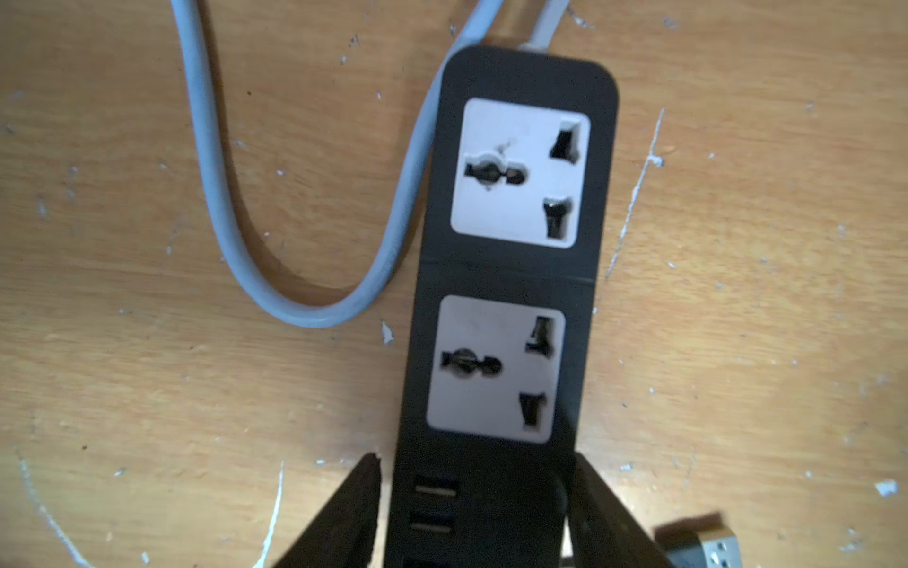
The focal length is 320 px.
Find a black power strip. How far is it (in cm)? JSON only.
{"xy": [511, 274], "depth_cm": 8.1}
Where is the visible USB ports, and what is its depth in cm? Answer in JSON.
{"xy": [436, 490], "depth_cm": 8.2}
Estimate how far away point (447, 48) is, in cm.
11.1
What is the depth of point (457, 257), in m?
0.08
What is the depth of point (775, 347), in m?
0.11
